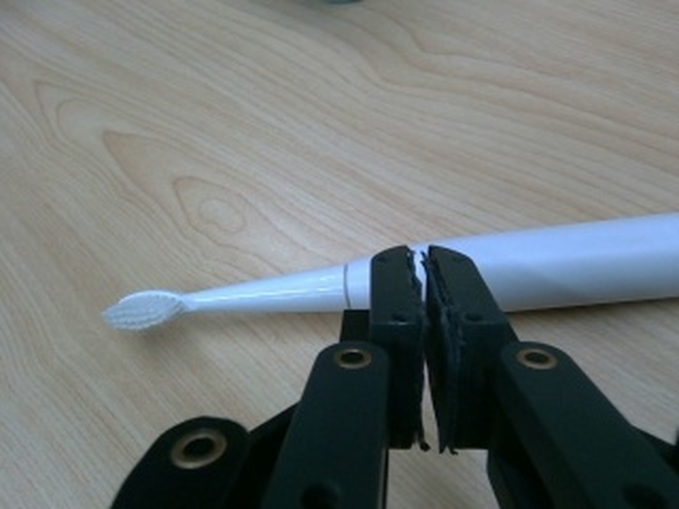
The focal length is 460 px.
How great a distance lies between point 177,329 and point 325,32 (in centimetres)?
16.2

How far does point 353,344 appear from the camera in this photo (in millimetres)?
74

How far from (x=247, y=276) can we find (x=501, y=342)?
11.8 cm

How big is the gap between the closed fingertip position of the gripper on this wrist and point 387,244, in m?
0.06

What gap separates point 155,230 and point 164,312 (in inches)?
1.79

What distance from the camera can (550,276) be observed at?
13.2cm

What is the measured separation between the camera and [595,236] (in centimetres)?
13.1

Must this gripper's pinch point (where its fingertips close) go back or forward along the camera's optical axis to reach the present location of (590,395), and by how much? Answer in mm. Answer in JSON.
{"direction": "back", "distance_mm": 53}

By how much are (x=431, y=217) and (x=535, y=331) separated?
55 millimetres

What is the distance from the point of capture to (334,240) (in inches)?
6.83

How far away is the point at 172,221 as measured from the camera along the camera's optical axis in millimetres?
196

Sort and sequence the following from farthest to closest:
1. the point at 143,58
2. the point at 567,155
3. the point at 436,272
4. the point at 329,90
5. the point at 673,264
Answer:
the point at 143,58, the point at 329,90, the point at 567,155, the point at 673,264, the point at 436,272

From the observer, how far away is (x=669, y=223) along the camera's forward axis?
0.417ft

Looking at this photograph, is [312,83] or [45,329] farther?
[312,83]

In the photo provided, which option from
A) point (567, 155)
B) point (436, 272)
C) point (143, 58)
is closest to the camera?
point (436, 272)

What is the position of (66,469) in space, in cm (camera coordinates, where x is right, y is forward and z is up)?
(-8.6, 15.4, -6.8)

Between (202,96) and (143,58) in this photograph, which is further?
(143,58)

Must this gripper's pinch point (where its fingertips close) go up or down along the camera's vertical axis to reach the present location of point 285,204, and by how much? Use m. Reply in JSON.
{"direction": "up", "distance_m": 0.026}

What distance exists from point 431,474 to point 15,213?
20.9 cm

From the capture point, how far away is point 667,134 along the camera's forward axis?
163mm

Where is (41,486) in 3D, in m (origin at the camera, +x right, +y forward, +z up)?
(-0.093, 0.152, -0.073)

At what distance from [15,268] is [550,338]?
210 mm

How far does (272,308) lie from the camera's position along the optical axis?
0.509 feet

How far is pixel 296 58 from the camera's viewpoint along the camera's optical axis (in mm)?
230

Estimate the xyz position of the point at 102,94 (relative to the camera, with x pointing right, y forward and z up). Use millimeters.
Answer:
(-122, 249, 83)

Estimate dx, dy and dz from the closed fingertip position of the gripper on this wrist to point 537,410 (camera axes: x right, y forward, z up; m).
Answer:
(0.006, -0.055, -0.013)

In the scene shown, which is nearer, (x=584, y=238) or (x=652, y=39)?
(x=584, y=238)
